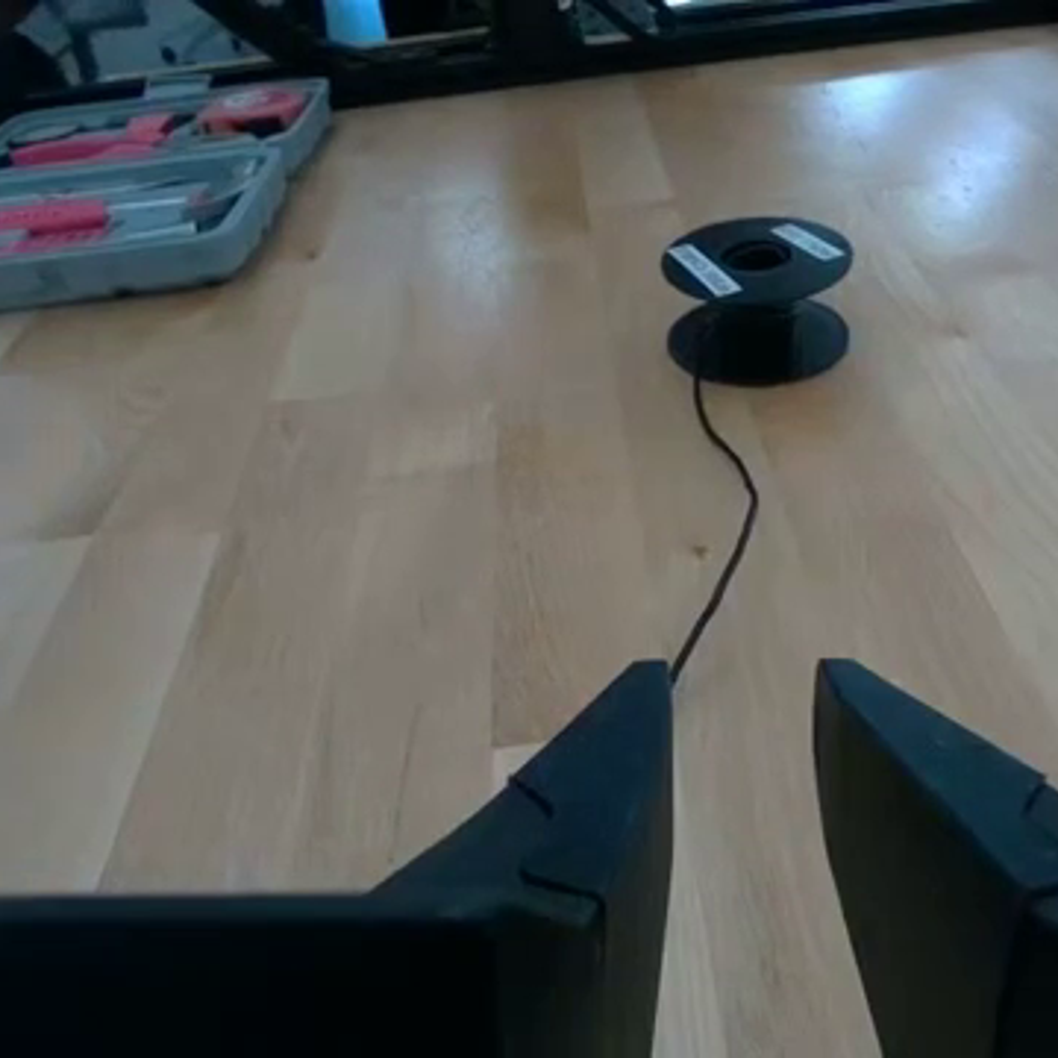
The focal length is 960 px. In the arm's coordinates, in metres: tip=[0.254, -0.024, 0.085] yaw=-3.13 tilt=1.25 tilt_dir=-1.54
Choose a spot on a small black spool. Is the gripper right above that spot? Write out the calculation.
Small black spool: at (756, 339)
Where the gripper would land: below the picture
Gap right in the picture ≈ 0.022 m
Gap up in the picture ≈ 0.251 m
Picture right, in the arm's axes = (cos(yaw), sin(yaw)) = (cos(-3.13), sin(-3.13)) = (-1.000, -0.012)
Picture up, in the arm's axes = (-sin(yaw), cos(yaw)) = (0.012, -1.000)
Move = gap right · picture right + gap up · picture up = 0.022 · (-1.000, -0.012) + 0.251 · (0.012, -1.000) = (-0.019, -0.251) m
Goal = tip + move = (0.254, -0.024) + (-0.019, -0.251) = (0.235, -0.275) m
Length of the move = √((-0.019)² + (-0.251)²) = 0.252 m
Lined up (within 0.02 m)? 0.252 ≥ 0.02, so no
